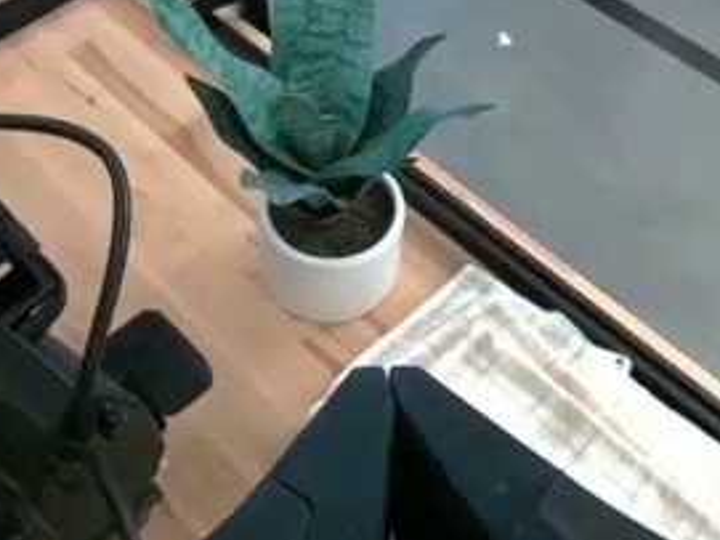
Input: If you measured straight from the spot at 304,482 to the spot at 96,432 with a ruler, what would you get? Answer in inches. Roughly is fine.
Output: About 11 inches apart.
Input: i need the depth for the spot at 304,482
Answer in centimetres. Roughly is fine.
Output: I'd estimate 7 centimetres.
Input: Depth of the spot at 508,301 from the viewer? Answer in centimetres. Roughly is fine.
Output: It's about 60 centimetres away.
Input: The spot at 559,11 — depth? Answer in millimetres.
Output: 2101 millimetres, roughly.
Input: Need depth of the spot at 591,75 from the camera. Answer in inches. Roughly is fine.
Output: Around 78 inches.
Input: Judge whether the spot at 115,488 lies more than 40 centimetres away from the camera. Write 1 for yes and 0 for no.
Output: 0
